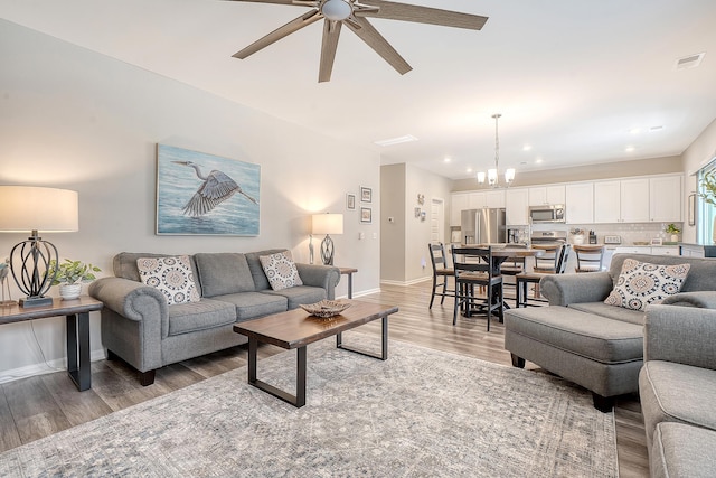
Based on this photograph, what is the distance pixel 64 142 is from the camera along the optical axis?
2.69 meters

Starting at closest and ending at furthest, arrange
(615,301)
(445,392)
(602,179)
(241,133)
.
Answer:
1. (445,392)
2. (615,301)
3. (241,133)
4. (602,179)

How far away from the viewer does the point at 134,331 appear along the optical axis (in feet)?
7.75

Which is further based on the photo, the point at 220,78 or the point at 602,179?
the point at 602,179

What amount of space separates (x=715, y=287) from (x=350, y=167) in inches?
176

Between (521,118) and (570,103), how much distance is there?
0.57m

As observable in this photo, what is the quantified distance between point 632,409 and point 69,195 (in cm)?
388

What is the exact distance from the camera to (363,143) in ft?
18.5

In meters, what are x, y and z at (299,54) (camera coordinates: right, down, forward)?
(-0.50, -1.57, 2.88)

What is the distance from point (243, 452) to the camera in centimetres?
161

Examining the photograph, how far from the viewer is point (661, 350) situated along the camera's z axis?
156cm

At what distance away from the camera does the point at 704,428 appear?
1.05 meters

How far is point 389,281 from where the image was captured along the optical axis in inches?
287

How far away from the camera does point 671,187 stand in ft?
20.4

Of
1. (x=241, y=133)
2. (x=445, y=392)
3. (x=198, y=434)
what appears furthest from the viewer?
(x=241, y=133)

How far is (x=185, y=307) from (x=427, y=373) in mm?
1959

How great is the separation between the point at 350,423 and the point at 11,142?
308cm

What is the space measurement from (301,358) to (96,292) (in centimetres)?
179

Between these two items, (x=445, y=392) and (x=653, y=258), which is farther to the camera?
(x=653, y=258)

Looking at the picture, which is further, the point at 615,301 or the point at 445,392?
the point at 615,301

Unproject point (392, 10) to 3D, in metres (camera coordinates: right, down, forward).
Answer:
(0.18, -1.24, 1.83)

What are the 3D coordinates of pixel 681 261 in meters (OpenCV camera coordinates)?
(2.36, 0.16, 2.47)

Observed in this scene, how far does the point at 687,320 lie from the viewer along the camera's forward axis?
5.00 ft
